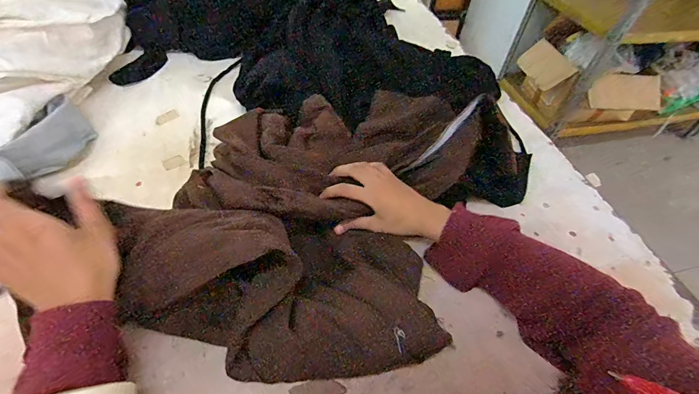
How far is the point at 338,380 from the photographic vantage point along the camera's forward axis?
379mm

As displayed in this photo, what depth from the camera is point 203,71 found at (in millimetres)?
749

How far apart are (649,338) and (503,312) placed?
0.137 metres

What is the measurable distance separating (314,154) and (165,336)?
0.945 feet

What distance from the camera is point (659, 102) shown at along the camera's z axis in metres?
1.579

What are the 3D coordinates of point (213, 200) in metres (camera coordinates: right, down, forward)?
(-0.157, 0.004, 0.423)

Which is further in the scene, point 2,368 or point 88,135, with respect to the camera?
point 88,135

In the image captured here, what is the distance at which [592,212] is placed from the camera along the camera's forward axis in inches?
21.64

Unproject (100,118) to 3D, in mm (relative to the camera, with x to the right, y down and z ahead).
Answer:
(-423, -134, 626)

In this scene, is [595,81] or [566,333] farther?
[595,81]

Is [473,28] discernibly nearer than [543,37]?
No

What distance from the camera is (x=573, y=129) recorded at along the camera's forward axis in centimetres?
184.0

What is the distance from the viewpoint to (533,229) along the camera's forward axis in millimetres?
534

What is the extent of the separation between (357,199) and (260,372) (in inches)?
9.09

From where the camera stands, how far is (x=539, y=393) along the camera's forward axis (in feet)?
1.252

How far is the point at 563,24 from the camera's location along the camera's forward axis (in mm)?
1490

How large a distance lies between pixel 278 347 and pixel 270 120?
1.009 ft

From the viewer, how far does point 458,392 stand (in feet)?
1.253

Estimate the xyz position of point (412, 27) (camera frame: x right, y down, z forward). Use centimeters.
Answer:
(16.6, -44.9, 96.7)

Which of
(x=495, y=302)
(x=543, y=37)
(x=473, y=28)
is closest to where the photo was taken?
(x=495, y=302)

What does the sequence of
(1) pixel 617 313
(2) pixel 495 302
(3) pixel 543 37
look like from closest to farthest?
(1) pixel 617 313 < (2) pixel 495 302 < (3) pixel 543 37

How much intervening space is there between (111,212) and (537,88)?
1771 mm

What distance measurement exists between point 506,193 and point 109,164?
23.51 inches
